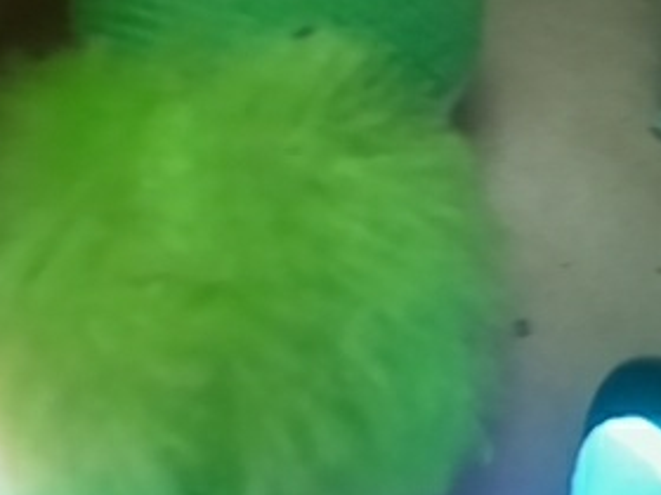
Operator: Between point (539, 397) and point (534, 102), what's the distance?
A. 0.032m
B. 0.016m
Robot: A
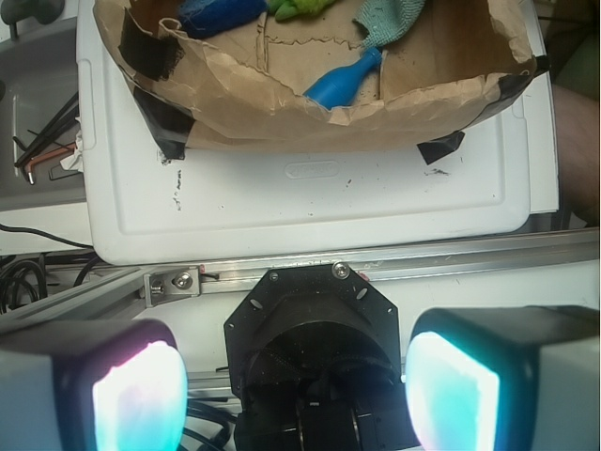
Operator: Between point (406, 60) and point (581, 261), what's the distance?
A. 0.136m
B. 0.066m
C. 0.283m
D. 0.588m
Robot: C
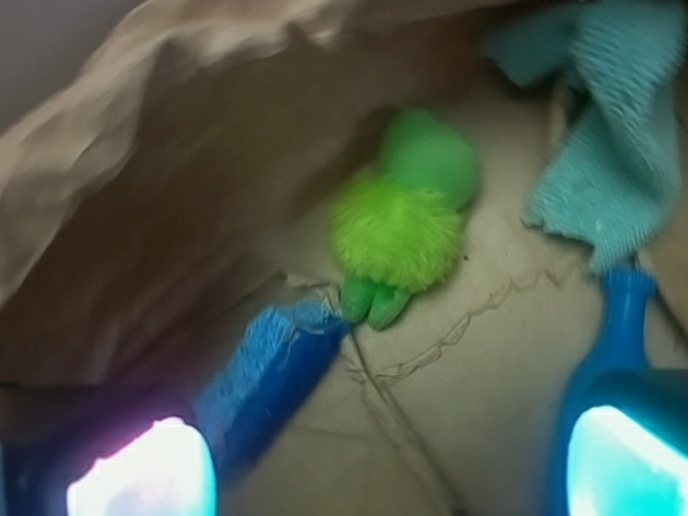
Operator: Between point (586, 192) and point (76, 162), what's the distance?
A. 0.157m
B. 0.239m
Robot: A
